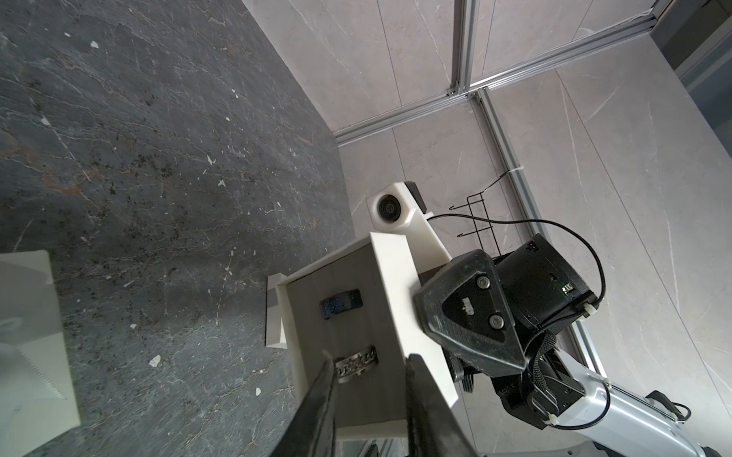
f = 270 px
Checking: how far is the foam at (x=346, y=271) from my camera right now?
[A] 8.3 cm [B] 12.0 cm
=> B
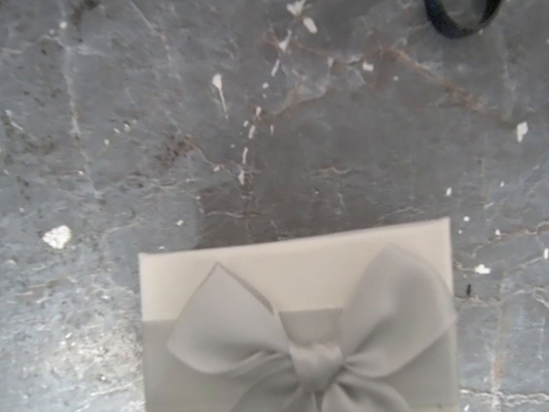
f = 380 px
Checking: how far is the spot at (x=539, y=81) from my camera right now?
[A] 12.9 cm [B] 6.6 cm
=> A
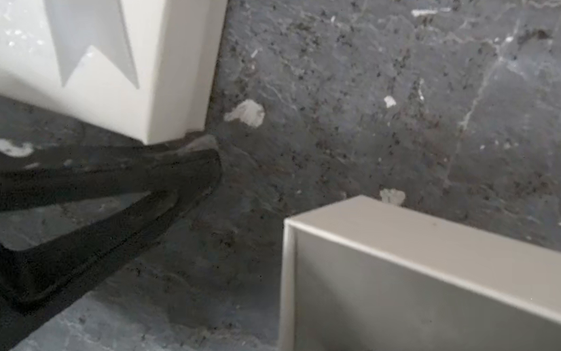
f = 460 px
Checking: how far is the spot at (x=370, y=143) from my camera right now?
[A] 14.0 cm [B] 6.9 cm
=> A
